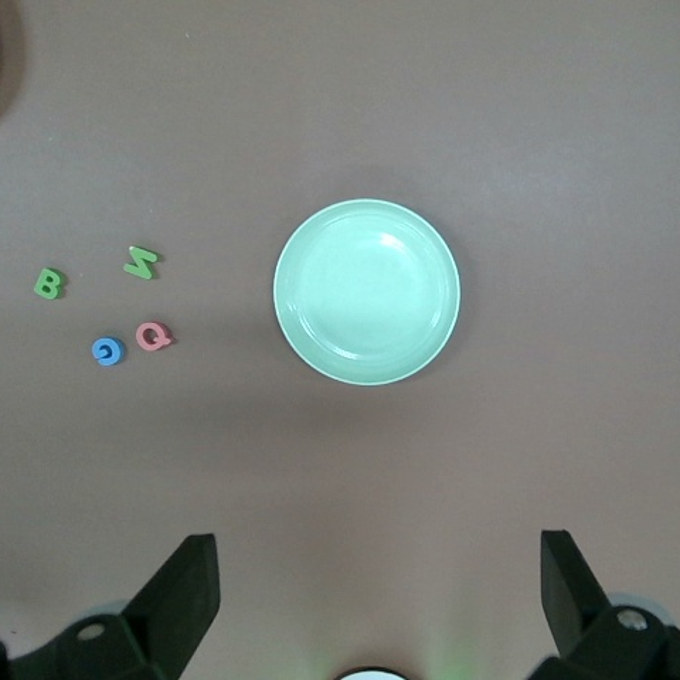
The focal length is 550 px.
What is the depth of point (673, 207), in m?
0.586
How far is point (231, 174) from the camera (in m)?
0.585
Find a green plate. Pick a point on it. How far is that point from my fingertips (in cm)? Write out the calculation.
Where the fingertips would meet: at (379, 541), depth ≈ 16.4 cm
Green plate: at (366, 279), depth ≈ 60.2 cm
Ahead = object depth − fingertip depth = 60.2 − 16.4 = 43.8 cm
Right of the fingertips ≈ -4.3 cm
Down from the fingertips ≈ -12.8 cm
Total distance = √(ahead² + right² + down²) = √(43.8² + (-4.3)² + (-12.8)²) = 45.8 cm
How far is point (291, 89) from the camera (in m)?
0.569
